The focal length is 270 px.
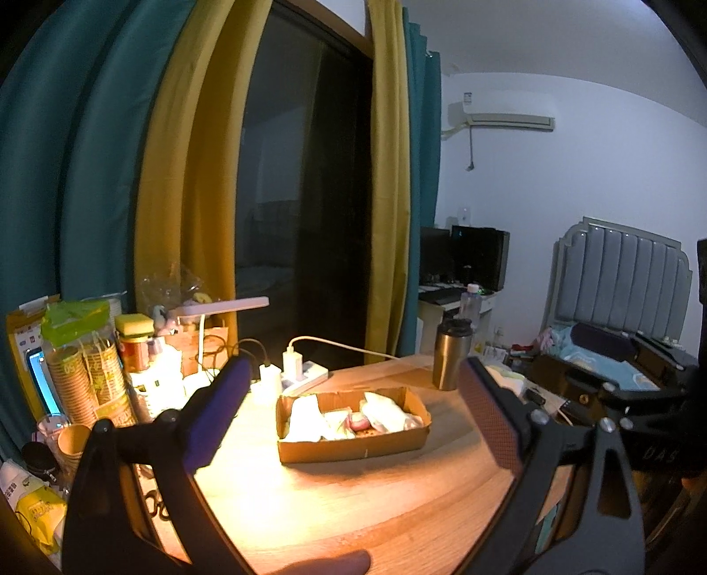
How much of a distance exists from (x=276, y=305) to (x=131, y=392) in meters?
0.798

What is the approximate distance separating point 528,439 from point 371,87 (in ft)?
5.111

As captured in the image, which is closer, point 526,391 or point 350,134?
point 526,391

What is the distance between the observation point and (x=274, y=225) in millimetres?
1075

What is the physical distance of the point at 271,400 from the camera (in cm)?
52.3

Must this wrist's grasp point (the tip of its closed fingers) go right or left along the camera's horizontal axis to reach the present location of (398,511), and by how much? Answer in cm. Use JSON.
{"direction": "right", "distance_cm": 6.9}

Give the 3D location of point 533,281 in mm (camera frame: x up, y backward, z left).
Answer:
(38, -1843, -1476)

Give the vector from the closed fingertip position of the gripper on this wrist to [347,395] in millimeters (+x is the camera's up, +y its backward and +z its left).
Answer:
(-177, -365, 8)

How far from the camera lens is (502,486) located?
0.984ft

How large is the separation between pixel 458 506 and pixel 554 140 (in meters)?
2.481

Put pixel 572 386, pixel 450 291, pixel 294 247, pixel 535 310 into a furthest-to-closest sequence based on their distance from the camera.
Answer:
pixel 535 310 > pixel 450 291 > pixel 294 247 > pixel 572 386

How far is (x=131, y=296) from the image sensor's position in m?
0.505

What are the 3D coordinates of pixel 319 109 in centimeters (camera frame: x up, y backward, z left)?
(88.8, -114.9, 16.1)

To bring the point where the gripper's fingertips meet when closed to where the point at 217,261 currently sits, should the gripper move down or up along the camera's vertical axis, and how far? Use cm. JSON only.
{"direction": "up", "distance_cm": 9.4}

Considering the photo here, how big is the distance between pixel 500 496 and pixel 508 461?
0.393 metres

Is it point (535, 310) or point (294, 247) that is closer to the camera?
point (294, 247)

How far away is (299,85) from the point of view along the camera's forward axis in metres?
1.033

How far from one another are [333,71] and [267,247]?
3.416ft

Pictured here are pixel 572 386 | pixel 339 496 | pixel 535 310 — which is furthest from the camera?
pixel 535 310

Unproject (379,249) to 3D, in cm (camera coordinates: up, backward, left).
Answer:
(15.3, -112.8, -11.8)

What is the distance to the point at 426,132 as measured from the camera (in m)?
1.571

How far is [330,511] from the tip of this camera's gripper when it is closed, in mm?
325

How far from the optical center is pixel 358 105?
48.99 inches

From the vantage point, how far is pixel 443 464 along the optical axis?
0.376m

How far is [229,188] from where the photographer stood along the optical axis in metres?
0.556

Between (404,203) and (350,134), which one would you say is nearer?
(404,203)

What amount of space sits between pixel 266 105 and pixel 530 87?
2166mm
